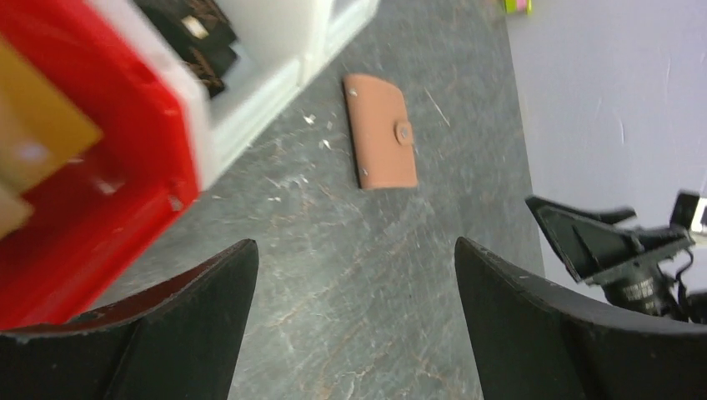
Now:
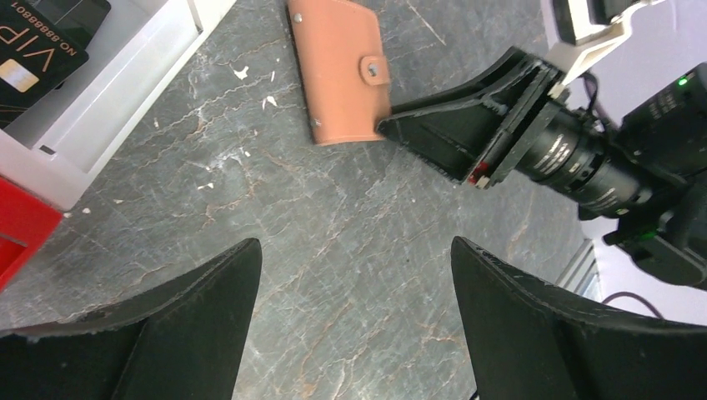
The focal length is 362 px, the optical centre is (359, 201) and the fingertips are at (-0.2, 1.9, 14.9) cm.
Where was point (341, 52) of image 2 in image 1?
[382, 118]
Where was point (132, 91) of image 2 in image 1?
[256, 115]
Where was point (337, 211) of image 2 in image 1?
[362, 241]
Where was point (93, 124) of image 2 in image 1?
[233, 132]
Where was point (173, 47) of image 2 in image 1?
[283, 91]
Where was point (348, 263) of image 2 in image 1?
[366, 287]
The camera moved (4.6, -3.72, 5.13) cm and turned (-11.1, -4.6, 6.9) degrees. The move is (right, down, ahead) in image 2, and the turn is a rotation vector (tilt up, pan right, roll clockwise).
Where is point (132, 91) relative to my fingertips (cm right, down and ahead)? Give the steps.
Same point in image 1: (256, 115)
Lens distortion: small
Without the rotation = (256, 115) rotated by (11.1, 4.6, -6.9) degrees = (267, 51)
Shift in x = 267 − 132 = 135 px
Pixels from centre = 267 − 359 = -92 px
Depth = (focal length × move right − pixels from centre × move ahead) / shift = (362 × 4.6 − (-92) × 5.13) / 135 = (1665.2 − (-471.96)) / 135 = 2137.16 / 135 = 15.8 cm
Right of the camera = (x − centre x) × depth / focal length = (132 − 359) × 15.8 / 362 = -9.9 cm
Down from the camera = (y − centre y) × depth / focal length = (91 − 201) × 15.8 / 362 = -4.8 cm
From the fingertips = (right, down, depth) − fingertips = (-9.9, -4.8, 15.8) − (-0.2, 1.9, 14.9) = (-9.7, -6.7, 0.9) cm
Between the fingers? no
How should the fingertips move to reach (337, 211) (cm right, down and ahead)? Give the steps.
Same point in image 1: (362, 241)
Lens distortion: small
Without the rotation = (362, 241) rotated by (11.1, 4.6, -6.9) degrees = (392, 168)
Shift in x = 392 − 337 = 55 px
Pixels from centre = 392 − 359 = 33 px
Depth = (focal length × move right − pixels from centre × move ahead) / shift = (362 × 4.6 − 33 × 5.13) / 55 = (1665.2 − 169.29) / 55 = 1495.91 / 55 = 27.2 cm
Right of the camera = (x − centre x) × depth / focal length = (337 − 359) × 27.2 / 362 = -1.7 cm
Down from the camera = (y − centre y) × depth / focal length = (211 − 201) × 27.2 / 362 = 0.8 cm
From the fingertips = (right, down, depth) − fingertips = (-1.7, 0.8, 27.2) − (-0.2, 1.9, 14.9) = (-1.5, -1.1, 12.3) cm
Between the fingers? no
